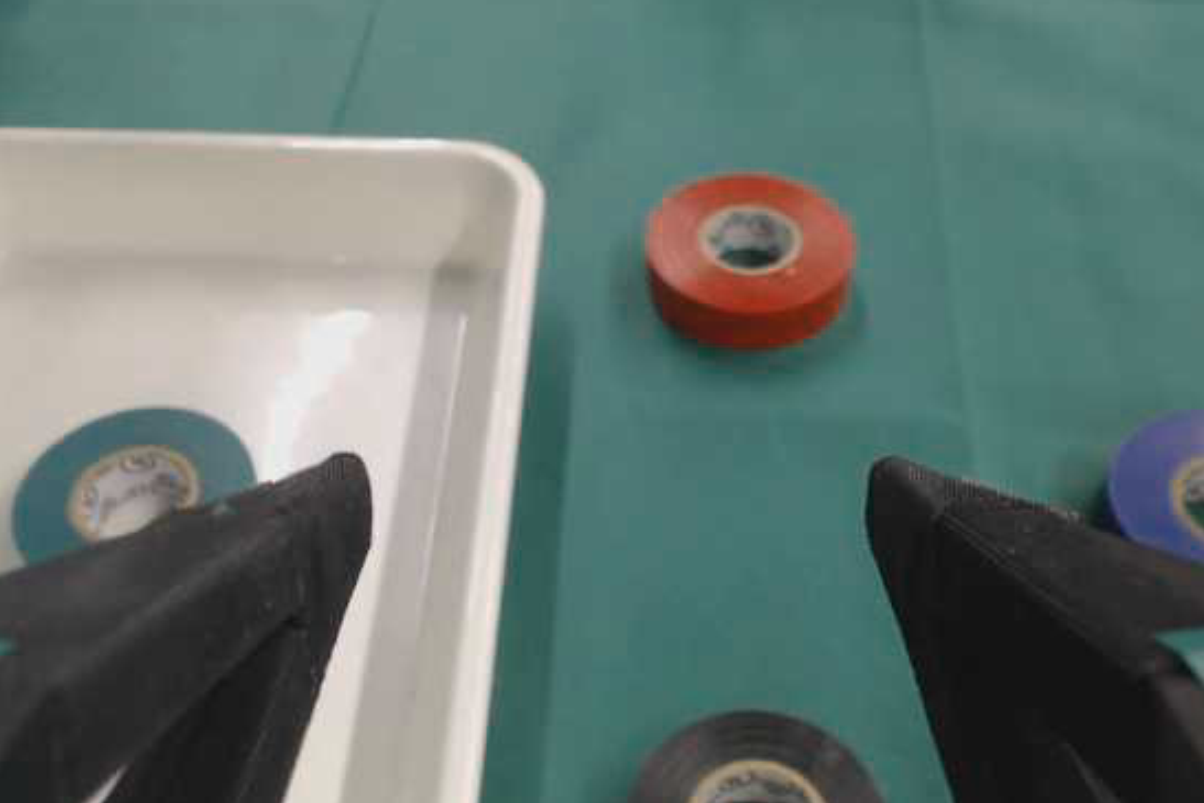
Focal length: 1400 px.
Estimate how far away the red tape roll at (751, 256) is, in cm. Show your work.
Physical size ≈ 7.3 cm
Edges: (648, 260), (852, 260)
Size in the image = 852 - 648 = 204 px
Depth = focal length * physical size / size in the image = 1400 * 7.3 / 204 = 50.1 cm
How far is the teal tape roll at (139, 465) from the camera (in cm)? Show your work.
Physical size ≈ 6.8 cm
Edges: (14, 514), (232, 431)
Size in the image = sqrt((232 - 14)^2 + (514 - 431)^2) = 233 px
Depth = focal length * physical size / size in the image = 1400 * 6.8 / 233 = 40.9 cm
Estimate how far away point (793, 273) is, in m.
0.49
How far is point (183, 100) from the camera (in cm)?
58.3
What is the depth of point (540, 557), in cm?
43.5
